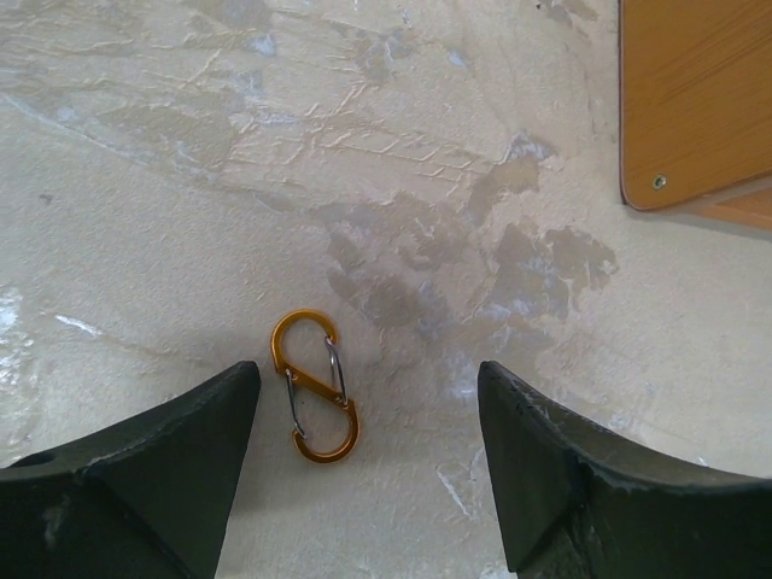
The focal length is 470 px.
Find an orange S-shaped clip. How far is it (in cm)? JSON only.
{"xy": [296, 376], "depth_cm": 15.7}
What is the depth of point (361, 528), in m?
0.159
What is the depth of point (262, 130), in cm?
16.3
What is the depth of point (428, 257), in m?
0.177
